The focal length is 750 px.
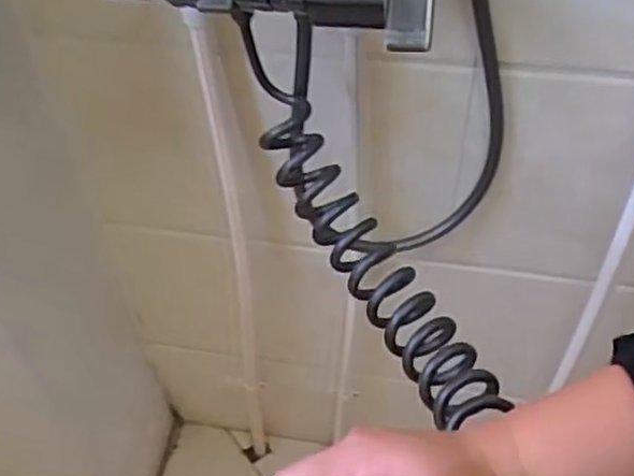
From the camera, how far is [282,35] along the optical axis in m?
0.692

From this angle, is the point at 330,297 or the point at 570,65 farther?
the point at 330,297

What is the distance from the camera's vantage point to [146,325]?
116.0 cm

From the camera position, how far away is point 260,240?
3.202ft

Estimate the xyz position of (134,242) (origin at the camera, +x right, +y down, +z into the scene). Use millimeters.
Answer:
(-251, 6, 1014)

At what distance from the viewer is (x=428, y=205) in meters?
0.889

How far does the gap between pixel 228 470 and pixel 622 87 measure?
3.261ft

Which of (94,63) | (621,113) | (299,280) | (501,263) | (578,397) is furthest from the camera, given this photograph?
(299,280)

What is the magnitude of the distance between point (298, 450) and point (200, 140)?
76.1 cm

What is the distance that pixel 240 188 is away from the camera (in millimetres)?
899

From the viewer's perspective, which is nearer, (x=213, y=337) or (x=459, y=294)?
(x=459, y=294)

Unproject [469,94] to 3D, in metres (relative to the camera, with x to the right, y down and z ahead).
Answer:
(0.147, -0.140, 0.726)

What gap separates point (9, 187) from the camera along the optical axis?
916mm

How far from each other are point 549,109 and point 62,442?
97.0cm

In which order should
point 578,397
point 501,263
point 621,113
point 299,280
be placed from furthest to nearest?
point 299,280 > point 501,263 > point 621,113 > point 578,397

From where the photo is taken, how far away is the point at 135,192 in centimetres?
93.8

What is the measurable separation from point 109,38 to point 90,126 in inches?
5.33

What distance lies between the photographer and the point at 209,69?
758mm

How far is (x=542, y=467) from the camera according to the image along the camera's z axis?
34.9 centimetres

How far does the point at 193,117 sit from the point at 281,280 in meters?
0.312

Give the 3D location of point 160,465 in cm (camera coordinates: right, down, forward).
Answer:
(-29.0, 42.0, 137.7)

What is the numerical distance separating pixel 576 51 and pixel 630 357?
384mm

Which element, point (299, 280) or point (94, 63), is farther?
point (299, 280)
